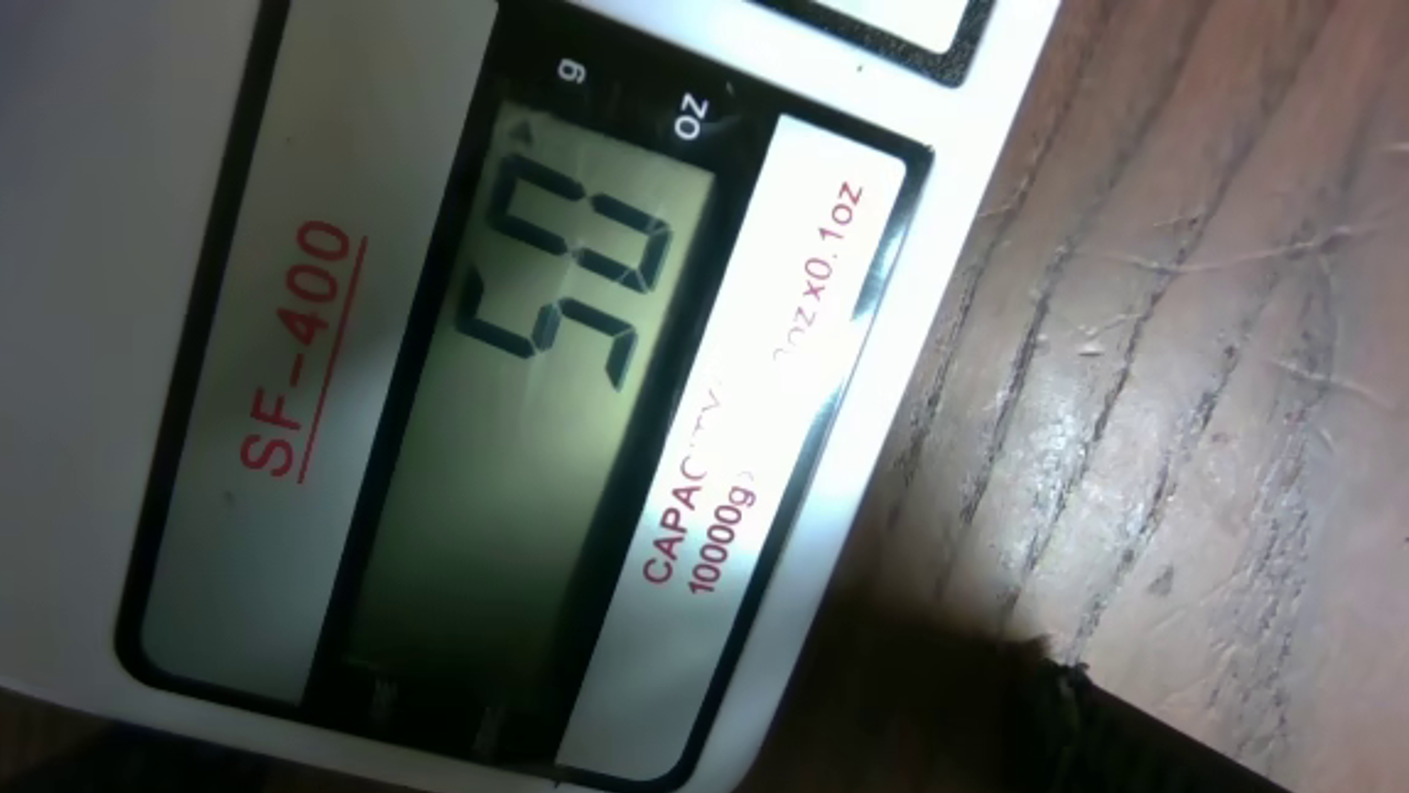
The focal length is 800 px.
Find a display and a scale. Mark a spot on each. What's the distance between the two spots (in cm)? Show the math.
Display: pixel (563, 283), depth ≈ 7.1 cm
Scale: pixel (401, 305), depth ≈ 7.0 cm
Difference in the image plane ≈ 1.4 cm
Depth difference = 7.1 − 7.0 = 0.1 cm
Distance = √(difference in the image plane² + depth difference²) = √(1.4² + 0.1²) = 1.4 cm
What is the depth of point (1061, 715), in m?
0.09
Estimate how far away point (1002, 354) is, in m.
0.09
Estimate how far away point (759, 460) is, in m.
0.08
